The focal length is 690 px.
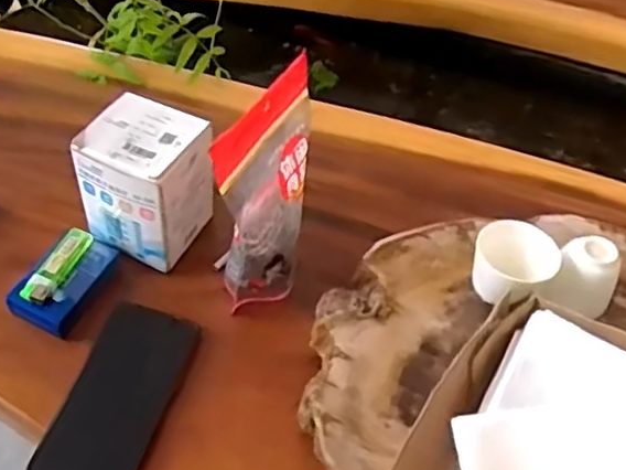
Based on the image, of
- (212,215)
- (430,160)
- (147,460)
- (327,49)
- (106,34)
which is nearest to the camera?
(147,460)

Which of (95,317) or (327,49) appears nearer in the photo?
(95,317)

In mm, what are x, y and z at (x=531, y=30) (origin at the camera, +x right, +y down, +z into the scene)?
(262, -251, 931)

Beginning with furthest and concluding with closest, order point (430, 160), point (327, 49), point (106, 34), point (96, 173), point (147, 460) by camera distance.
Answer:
point (327, 49), point (106, 34), point (430, 160), point (96, 173), point (147, 460)

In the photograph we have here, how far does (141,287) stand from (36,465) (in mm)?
175

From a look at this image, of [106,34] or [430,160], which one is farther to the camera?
[106,34]

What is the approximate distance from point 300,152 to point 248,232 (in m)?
0.076

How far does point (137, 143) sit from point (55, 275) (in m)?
0.129

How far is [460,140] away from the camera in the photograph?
2.481 feet

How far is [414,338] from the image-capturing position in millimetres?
520

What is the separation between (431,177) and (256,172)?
0.899 ft

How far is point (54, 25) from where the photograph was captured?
749 mm

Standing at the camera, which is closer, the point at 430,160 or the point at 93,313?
the point at 93,313

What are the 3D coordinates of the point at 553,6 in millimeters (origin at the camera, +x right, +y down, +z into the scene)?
(285, -278, 927)

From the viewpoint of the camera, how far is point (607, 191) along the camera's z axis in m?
0.724

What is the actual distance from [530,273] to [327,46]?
0.586 metres

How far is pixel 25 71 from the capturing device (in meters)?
0.809

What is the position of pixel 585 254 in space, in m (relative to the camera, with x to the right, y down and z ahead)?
(0.186, 0.014, 0.530)

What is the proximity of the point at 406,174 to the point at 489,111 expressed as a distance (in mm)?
315

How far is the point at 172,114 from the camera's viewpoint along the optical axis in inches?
22.25

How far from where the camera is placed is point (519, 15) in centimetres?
93.0

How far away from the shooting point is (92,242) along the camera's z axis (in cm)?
58.2

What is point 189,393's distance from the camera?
0.516m
